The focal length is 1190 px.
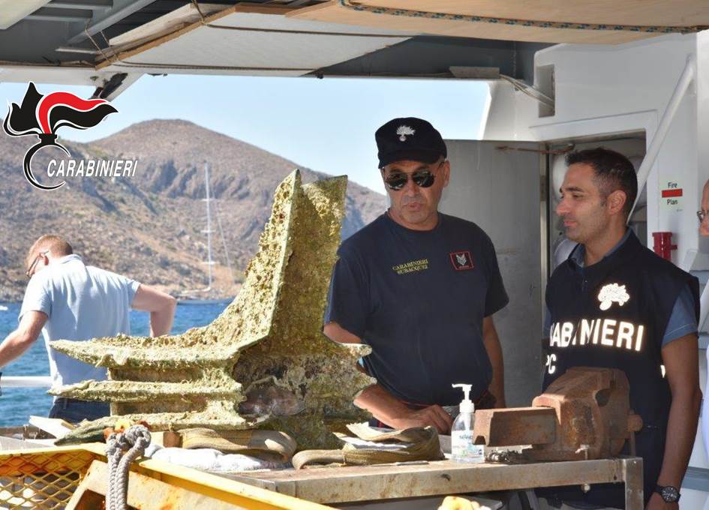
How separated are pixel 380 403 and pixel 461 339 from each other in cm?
47

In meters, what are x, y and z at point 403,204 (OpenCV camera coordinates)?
(0.19, -0.20, 4.68)

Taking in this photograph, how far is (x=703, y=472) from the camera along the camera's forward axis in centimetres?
544

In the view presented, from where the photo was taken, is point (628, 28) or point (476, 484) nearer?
point (476, 484)

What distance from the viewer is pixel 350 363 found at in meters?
3.46

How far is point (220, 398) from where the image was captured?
130 inches

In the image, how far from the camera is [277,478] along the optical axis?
3037mm

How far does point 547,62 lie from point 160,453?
4610 millimetres

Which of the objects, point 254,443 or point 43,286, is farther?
point 43,286

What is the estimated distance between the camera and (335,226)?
3432 millimetres

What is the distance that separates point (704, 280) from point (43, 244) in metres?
3.82

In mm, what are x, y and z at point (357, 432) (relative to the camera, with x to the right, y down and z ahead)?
(9, 541, 3641)

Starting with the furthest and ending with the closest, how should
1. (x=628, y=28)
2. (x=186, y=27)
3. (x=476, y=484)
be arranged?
(x=186, y=27), (x=628, y=28), (x=476, y=484)

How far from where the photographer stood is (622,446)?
365 centimetres

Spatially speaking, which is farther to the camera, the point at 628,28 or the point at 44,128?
the point at 44,128

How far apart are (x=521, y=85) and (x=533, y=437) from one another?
4.32 m

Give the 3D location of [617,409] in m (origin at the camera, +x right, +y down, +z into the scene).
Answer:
(0.80, 0.47, 3.63)

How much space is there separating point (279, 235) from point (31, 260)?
4235 millimetres

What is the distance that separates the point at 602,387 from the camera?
3.56 meters

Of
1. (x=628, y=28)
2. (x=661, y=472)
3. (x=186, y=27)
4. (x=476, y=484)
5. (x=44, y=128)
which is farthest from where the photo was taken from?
(x=44, y=128)

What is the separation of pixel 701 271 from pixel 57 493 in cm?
383

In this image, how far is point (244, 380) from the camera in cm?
339

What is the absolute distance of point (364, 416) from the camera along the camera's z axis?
3.52 metres
